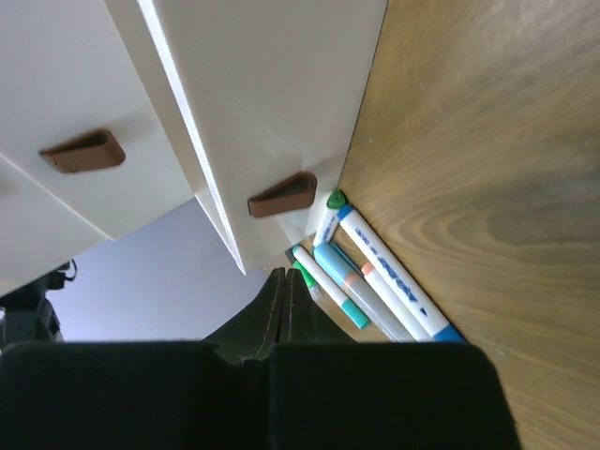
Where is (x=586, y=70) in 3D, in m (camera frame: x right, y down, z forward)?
(0.066, -0.036, 0.084)

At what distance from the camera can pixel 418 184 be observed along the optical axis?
0.535 ft

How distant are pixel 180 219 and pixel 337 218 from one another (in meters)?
0.787

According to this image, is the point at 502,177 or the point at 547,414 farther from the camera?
the point at 547,414

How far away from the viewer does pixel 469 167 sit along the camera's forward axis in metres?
0.132

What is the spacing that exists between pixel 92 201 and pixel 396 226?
8.46 inches

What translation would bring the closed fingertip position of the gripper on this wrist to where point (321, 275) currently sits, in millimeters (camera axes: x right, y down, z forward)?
(25, 30, 229)

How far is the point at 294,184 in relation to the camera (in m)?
0.189

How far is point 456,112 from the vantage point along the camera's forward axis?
12.4cm

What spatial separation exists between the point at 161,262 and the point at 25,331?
470 mm

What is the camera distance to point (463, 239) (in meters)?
0.156

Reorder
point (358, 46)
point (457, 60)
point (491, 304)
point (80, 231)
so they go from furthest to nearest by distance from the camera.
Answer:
1. point (80, 231)
2. point (491, 304)
3. point (358, 46)
4. point (457, 60)

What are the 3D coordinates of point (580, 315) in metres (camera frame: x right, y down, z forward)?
(0.094, 0.030, 0.123)

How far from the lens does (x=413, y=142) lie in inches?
5.93

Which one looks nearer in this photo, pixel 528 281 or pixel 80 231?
pixel 528 281

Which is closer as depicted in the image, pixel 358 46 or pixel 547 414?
pixel 358 46

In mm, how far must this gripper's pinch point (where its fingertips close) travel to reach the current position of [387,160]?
74

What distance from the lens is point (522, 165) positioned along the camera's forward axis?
0.367ft

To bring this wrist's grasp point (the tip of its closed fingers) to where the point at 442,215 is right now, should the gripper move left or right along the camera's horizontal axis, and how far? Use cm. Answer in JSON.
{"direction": "right", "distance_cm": 6.7}

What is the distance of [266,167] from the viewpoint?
0.167 meters

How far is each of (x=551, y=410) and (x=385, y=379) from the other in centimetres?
18.3

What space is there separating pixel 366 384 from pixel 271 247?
24.0 centimetres

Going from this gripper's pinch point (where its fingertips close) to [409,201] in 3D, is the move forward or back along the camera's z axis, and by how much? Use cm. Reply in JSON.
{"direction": "forward", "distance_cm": 2.8}

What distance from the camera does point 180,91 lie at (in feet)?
0.354

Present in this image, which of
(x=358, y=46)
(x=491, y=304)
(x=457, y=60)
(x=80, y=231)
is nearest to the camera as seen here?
(x=457, y=60)

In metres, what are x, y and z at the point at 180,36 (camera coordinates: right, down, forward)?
(-0.030, -0.047, 0.090)

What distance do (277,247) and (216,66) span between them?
0.187m
